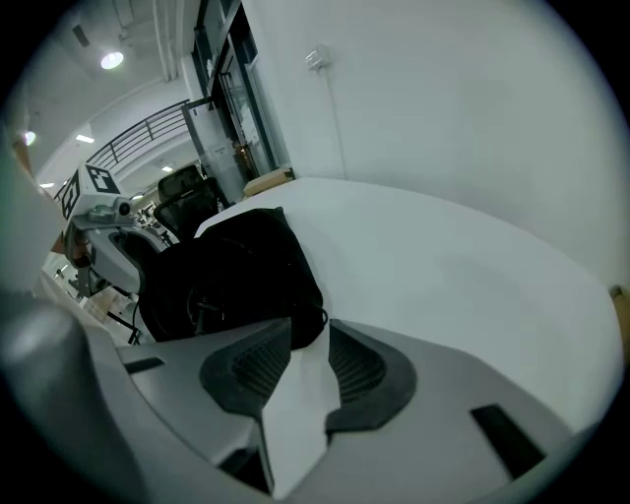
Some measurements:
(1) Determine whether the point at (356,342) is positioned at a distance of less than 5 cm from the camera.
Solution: no
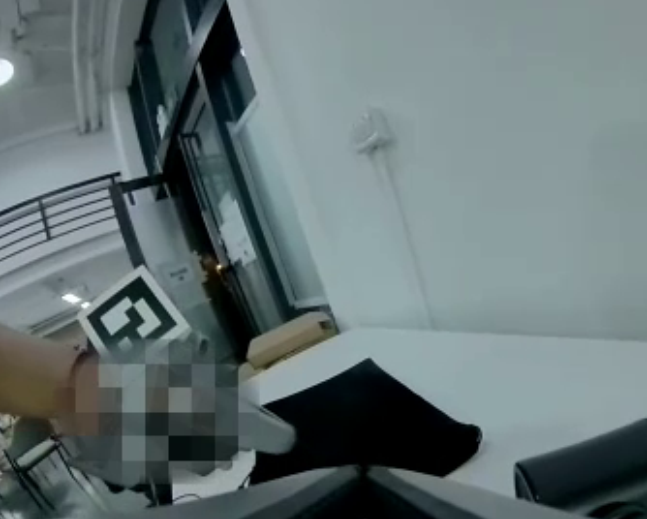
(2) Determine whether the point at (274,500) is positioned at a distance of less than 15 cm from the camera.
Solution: yes
